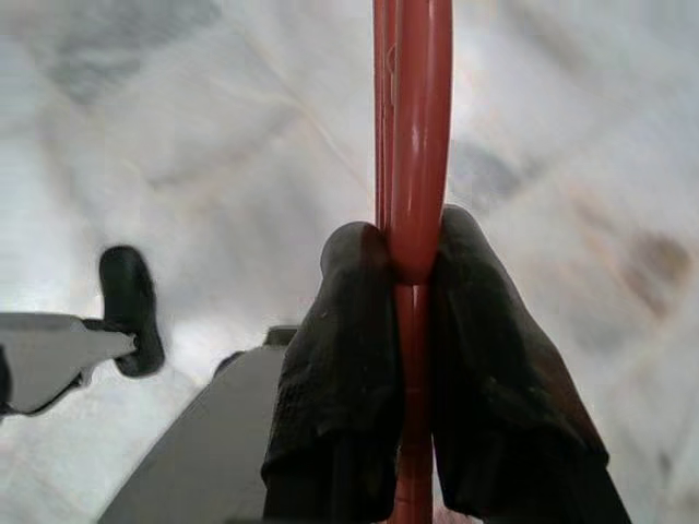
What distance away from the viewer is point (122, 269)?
1.950 ft

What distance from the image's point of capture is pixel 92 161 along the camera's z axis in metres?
0.629

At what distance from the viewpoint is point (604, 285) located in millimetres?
650

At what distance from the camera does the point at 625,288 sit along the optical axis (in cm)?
65.1

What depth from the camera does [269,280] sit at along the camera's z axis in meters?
0.641

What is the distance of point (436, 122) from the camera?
6.9 centimetres

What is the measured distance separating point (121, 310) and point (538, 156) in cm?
62.4

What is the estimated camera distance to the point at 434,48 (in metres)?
0.067

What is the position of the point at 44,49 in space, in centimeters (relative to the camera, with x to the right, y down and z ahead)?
(-44.2, -30.0, 64.1)

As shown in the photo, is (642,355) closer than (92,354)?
No

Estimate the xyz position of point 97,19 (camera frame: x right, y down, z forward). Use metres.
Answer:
(-0.363, -0.343, 0.638)

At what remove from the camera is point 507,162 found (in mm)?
641

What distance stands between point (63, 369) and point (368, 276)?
1.561ft

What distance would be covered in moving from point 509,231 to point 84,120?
63.3cm

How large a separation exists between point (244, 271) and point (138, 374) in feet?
0.694

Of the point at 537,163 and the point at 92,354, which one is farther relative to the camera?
the point at 537,163

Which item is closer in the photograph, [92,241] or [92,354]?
[92,354]

